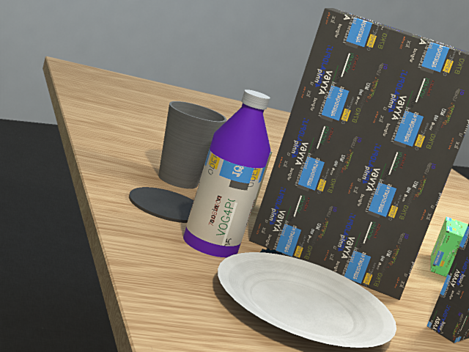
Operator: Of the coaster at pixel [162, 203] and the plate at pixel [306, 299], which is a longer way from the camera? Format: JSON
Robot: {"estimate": "coaster"}
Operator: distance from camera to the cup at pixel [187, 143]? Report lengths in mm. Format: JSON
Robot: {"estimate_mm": 1086}
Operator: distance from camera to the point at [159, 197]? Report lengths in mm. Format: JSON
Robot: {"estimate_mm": 1036}
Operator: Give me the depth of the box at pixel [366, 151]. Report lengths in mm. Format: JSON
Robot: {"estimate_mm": 930}
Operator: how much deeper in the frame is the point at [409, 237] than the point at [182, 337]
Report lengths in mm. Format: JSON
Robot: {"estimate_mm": 221}
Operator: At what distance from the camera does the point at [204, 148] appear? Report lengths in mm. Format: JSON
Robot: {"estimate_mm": 1095}
